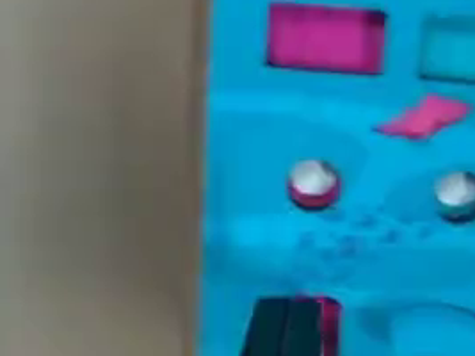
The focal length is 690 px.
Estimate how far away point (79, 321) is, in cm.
16.7
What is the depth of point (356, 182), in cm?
15.4
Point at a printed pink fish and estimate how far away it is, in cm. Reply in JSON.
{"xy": [436, 113], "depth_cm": 15.2}
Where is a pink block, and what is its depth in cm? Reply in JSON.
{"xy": [310, 36], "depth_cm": 14.9}
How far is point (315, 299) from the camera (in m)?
0.149
